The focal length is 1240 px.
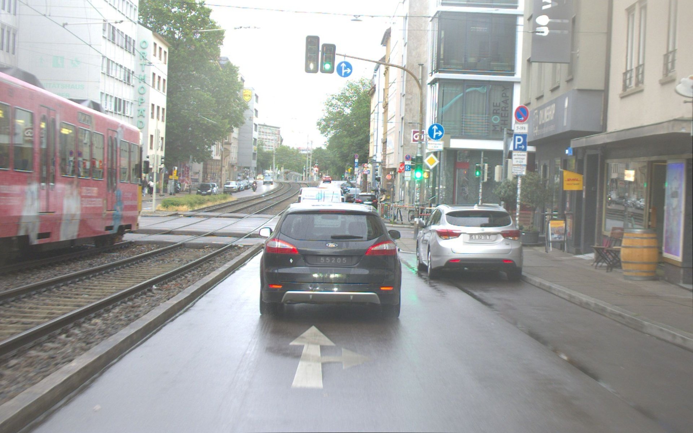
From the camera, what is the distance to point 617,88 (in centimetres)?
2984

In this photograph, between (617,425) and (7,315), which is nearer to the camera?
(617,425)

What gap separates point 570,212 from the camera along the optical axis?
37.6 meters

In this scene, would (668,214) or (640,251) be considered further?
(668,214)

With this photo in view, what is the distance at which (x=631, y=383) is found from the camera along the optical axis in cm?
1127

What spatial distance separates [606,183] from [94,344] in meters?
22.2

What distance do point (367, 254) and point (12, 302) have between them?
18.0ft

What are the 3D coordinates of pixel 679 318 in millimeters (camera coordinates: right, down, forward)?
(4364, 1371, 16077)

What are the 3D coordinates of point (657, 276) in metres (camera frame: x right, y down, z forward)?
(5.76, 1.18, 22.72)

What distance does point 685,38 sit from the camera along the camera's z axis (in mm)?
23792

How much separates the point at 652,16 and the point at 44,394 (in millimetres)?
20752

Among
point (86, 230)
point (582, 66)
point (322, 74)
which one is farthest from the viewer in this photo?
point (322, 74)

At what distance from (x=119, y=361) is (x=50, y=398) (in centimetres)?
242

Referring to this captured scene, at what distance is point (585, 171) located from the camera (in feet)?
113

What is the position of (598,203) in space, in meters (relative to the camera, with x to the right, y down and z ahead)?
(6.69, -0.22, 32.54)

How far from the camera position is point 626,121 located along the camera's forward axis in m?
29.0

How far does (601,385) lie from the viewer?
1091 cm

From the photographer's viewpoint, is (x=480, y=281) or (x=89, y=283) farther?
(x=480, y=281)

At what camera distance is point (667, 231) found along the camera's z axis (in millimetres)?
24601

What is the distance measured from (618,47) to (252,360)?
20295mm

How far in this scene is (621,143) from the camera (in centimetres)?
2457

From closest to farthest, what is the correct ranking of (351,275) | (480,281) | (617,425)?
1. (617,425)
2. (351,275)
3. (480,281)

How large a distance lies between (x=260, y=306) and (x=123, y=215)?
673 inches
